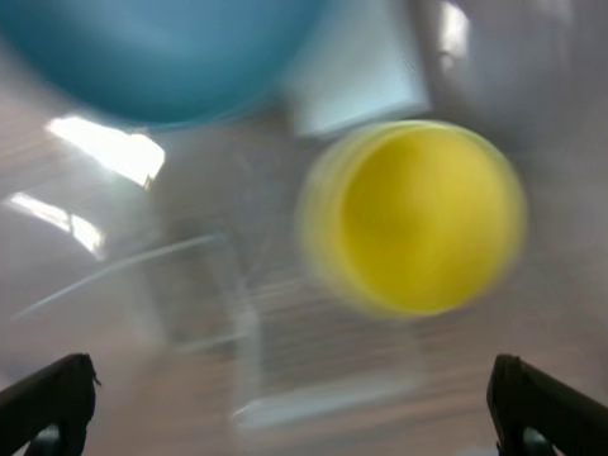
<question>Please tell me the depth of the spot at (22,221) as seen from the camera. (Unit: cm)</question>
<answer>27.9 cm</answer>
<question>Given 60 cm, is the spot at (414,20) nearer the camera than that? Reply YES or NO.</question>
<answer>YES</answer>
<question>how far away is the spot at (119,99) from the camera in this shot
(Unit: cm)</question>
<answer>23.5 cm</answer>
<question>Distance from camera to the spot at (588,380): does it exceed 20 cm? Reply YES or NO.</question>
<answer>YES</answer>
